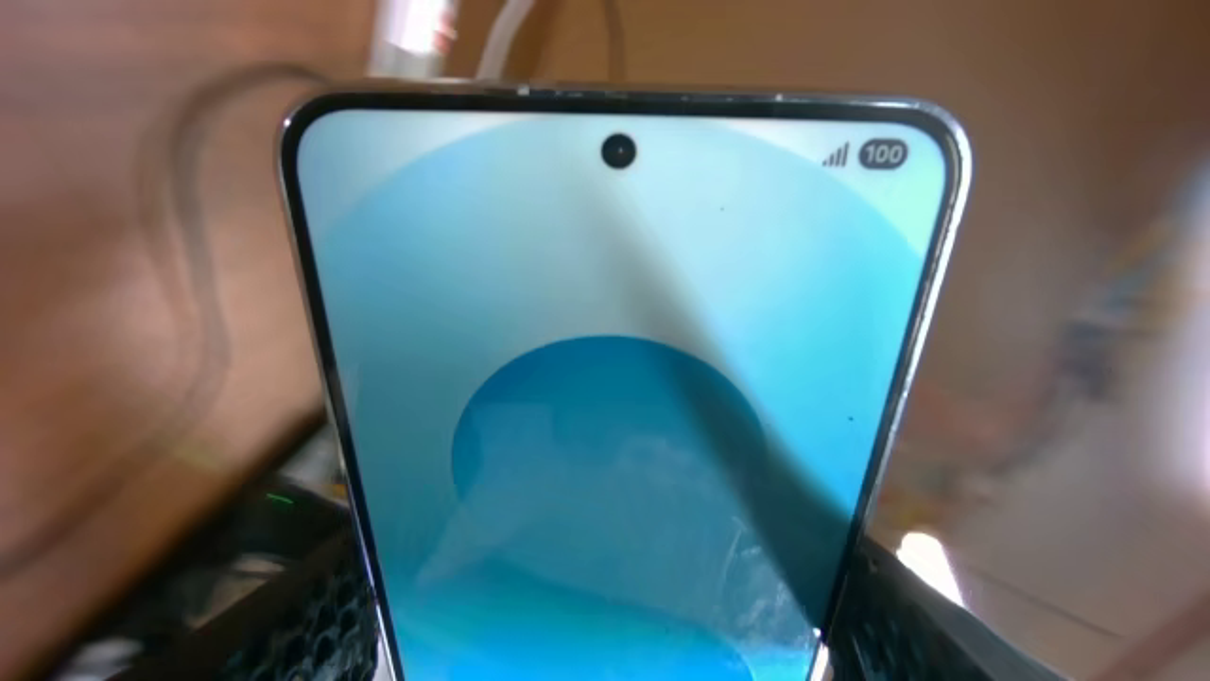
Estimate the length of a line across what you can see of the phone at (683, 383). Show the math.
Real span ≈ 7.0 cm
Edge pixels: (326, 383), (908, 383)
Span in the image = 908 − 326 = 582 px
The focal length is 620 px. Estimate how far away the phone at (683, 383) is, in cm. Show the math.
Depth = focal length × real span / span in the image = 620 × 7.0 / 582 = 7.5 cm
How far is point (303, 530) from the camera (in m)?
0.509
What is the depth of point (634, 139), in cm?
6.2
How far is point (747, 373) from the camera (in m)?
0.073
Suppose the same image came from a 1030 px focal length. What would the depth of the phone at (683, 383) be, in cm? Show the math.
Depth = focal length × real span / span in the image = 1030 × 7.0 / 582 = 12.4 cm
